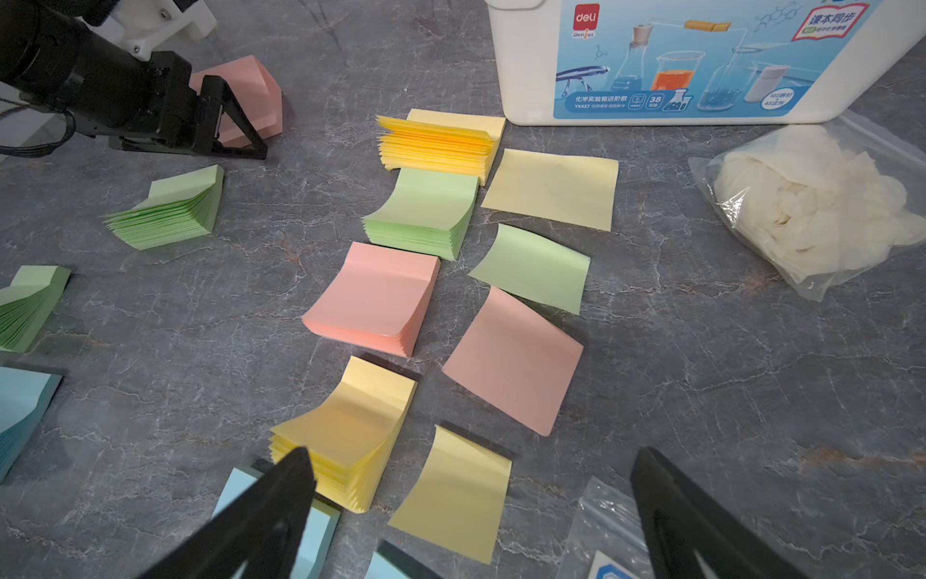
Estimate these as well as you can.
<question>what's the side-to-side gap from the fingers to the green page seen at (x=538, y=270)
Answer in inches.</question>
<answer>right by 1.9 inches</answer>
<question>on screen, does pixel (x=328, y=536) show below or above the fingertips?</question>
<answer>below</answer>
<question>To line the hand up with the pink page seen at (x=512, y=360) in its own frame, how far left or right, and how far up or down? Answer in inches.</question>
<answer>right by 1.0 inches, down by 2.2 inches</answer>
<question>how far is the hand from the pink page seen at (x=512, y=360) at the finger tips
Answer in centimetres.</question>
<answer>12.7 centimetres</answer>
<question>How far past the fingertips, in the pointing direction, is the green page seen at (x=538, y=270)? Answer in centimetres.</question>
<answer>16.1 centimetres</answer>
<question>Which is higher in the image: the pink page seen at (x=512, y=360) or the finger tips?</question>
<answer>the pink page seen at (x=512, y=360)</answer>
